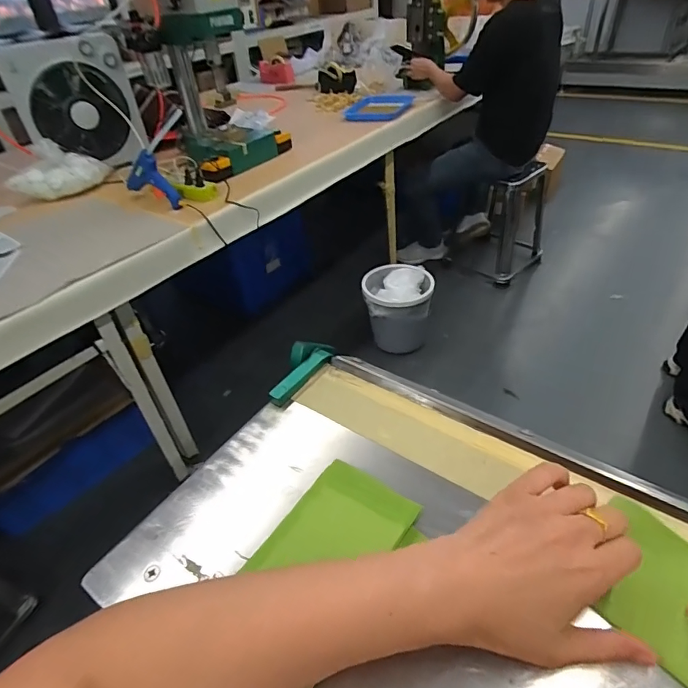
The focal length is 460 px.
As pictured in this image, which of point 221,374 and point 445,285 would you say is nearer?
point 221,374

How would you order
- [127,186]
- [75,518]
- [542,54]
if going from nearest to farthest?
[127,186] → [75,518] → [542,54]

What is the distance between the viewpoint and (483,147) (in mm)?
2104

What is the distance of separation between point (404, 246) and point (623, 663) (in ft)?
7.243

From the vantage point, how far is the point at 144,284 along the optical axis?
3.591ft

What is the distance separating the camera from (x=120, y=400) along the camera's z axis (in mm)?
1434

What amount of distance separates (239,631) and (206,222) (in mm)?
1055

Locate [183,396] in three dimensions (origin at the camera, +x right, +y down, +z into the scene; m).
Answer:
(-0.574, 0.188, 1.641)

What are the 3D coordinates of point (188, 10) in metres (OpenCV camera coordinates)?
(-0.393, -0.843, 1.160)

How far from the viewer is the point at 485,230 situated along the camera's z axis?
7.622 ft

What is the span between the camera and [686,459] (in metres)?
1.429

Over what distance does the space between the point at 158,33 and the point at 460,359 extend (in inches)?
57.36

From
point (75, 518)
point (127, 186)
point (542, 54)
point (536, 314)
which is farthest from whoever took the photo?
point (536, 314)

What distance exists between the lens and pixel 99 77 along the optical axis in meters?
1.332

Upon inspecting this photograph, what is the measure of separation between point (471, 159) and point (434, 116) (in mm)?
398

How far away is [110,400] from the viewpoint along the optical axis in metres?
1.412

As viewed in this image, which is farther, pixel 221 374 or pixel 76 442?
pixel 221 374

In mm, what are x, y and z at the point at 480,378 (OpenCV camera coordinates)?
(573, 143, 1927)

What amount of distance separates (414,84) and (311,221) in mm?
769

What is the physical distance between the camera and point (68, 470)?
1.410 meters

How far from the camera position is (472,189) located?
88.46 inches

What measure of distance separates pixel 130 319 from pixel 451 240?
5.640 feet

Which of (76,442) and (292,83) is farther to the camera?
(292,83)
